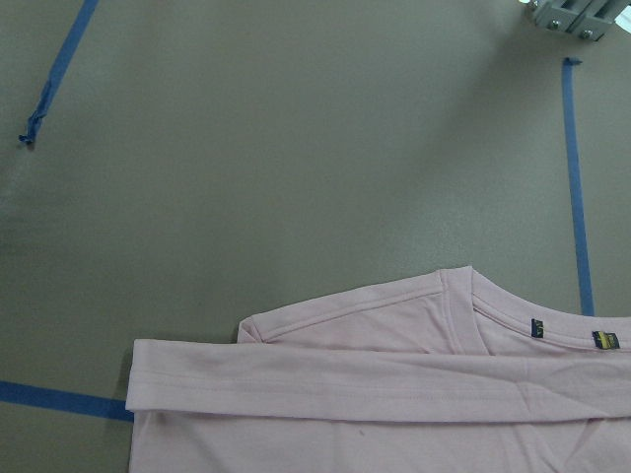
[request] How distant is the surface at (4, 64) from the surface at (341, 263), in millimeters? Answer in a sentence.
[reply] As the crow flies, the surface at (341, 263) to the surface at (4, 64) is 272 millimeters.
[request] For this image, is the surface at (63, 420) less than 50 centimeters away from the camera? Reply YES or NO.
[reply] YES
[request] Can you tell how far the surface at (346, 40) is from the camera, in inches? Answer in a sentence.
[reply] The surface at (346, 40) has a depth from the camera of 14.9 inches.
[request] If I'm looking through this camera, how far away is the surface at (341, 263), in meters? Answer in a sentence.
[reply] In this image, the depth of the surface at (341, 263) is roughly 0.304 meters.
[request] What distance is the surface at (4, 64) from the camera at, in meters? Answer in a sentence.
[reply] The distance between the lens and the surface at (4, 64) is 0.317 meters.
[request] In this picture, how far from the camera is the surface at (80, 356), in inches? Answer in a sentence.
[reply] The distance between the lens and the surface at (80, 356) is 10.1 inches.
